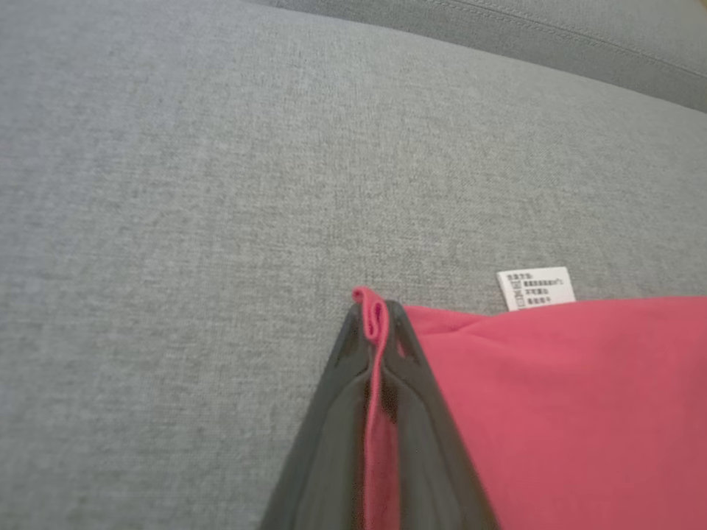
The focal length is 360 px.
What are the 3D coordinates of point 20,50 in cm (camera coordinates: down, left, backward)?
(-8.0, 12.3, -13.5)

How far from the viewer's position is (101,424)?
80mm

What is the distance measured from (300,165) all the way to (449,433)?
0.097 meters

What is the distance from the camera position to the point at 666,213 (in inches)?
5.77

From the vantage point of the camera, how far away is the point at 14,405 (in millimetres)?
79

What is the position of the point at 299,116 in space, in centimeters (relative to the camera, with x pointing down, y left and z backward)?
(-5.5, 2.0, -13.8)

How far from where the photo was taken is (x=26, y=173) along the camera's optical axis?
0.108 m

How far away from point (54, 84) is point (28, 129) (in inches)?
0.90

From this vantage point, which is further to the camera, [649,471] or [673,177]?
[673,177]

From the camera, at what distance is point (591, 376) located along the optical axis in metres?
0.095

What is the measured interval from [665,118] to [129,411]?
0.285 m

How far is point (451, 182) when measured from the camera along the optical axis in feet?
0.437

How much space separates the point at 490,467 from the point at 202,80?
0.521 ft

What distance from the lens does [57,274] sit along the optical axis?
0.311 feet

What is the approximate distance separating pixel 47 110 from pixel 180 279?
0.080 meters

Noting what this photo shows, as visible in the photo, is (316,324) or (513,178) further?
(513,178)

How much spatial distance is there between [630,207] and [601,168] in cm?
2.2

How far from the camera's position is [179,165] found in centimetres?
11.7

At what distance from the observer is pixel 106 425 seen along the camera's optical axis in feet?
0.263

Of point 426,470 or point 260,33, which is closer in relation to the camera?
point 426,470

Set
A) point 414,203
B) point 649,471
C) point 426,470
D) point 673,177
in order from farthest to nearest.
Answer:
point 673,177 → point 414,203 → point 649,471 → point 426,470

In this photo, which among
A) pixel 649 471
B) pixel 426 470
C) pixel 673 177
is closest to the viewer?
pixel 426 470

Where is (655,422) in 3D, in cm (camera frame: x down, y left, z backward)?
(4.4, -8.5, -9.1)
